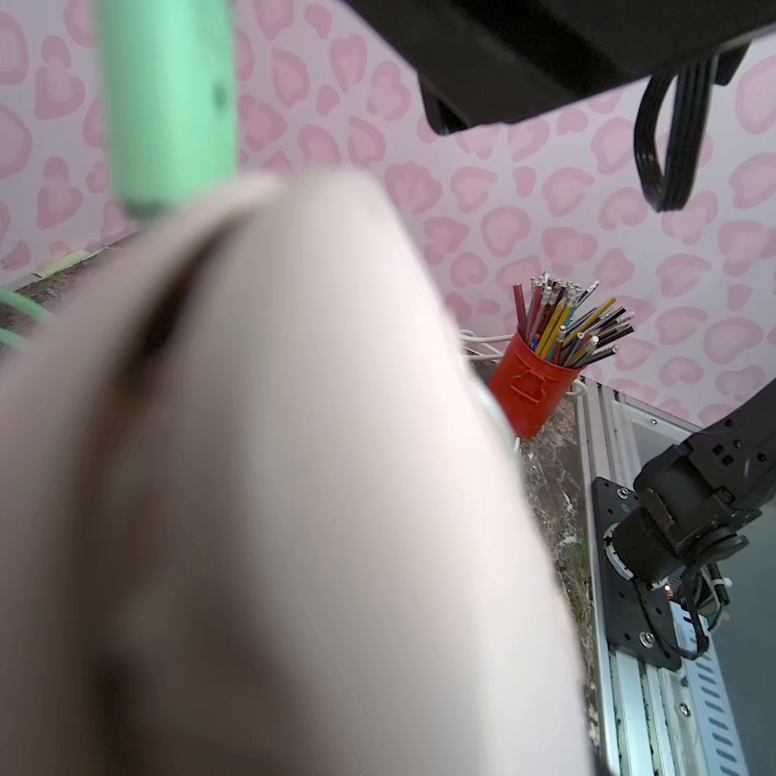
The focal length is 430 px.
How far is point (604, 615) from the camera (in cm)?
42.8
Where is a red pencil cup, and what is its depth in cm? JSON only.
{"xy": [528, 386], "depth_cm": 53.4}
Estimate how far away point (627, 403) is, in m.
0.71
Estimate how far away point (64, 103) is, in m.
0.51
